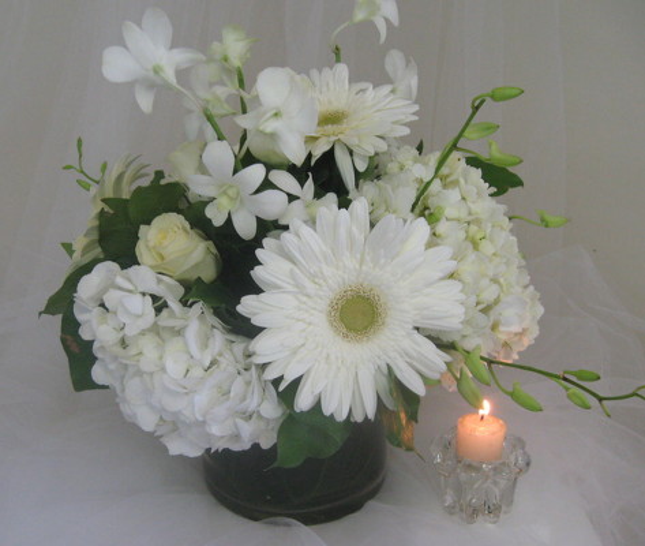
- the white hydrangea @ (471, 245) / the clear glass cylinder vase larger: The white hydrangea
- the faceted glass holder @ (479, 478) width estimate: 6.2 centimeters
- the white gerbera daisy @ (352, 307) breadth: 12.0 centimeters
